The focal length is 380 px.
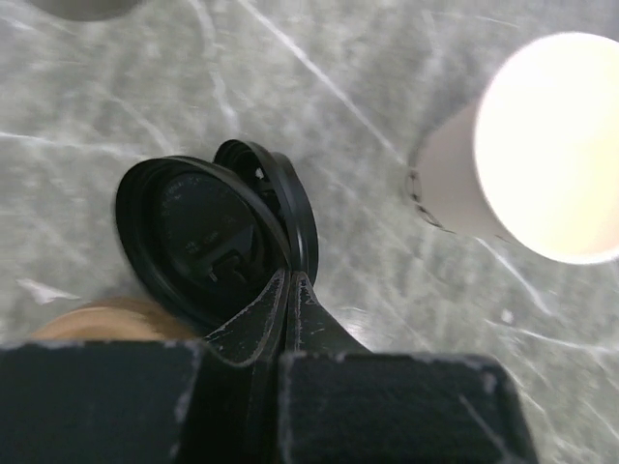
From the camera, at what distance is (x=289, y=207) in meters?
0.17

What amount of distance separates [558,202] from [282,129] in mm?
156

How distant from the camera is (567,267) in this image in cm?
26.5

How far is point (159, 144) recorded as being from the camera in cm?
22.9

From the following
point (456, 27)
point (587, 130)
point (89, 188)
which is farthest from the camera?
point (456, 27)

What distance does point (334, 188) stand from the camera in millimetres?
243

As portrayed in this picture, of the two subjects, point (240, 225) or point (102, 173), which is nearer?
point (240, 225)

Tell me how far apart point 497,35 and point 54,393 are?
31.1 cm

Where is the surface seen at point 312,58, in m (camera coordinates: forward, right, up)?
(0.241, 0.003, 0.113)

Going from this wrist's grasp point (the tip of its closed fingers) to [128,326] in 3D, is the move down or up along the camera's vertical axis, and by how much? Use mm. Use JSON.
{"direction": "down", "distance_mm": 28}

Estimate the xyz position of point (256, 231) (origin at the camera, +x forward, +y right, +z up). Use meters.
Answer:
(0.179, -0.024, 0.001)

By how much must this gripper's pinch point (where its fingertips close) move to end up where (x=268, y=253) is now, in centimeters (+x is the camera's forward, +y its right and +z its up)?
(3.2, -1.3, 0.8)

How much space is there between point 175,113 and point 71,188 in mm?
76

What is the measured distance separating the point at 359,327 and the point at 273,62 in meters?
0.18

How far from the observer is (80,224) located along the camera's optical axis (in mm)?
223

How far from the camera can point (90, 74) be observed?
8.80 inches

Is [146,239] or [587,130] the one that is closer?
[587,130]

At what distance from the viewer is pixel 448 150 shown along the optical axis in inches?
6.70

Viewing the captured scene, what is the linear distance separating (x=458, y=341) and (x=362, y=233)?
0.327 feet

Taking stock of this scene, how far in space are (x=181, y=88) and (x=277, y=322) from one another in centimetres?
19.0

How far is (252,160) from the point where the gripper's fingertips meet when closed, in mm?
74

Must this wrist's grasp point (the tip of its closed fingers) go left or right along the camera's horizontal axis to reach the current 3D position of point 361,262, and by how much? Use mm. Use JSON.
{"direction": "right", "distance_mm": 40}

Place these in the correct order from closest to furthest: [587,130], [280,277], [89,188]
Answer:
[280,277], [587,130], [89,188]

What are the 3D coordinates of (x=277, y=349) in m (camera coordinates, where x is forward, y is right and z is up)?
(0.077, -0.006, -0.023)

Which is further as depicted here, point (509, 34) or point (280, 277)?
point (509, 34)

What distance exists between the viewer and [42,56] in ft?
0.72

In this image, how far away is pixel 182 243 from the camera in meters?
0.20
